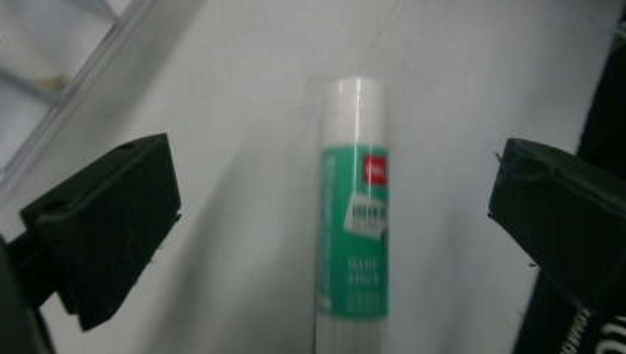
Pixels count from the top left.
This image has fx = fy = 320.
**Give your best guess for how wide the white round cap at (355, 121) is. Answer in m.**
Best guess: 0.02 metres.

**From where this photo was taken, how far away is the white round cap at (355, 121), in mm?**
That's 111 millimetres.

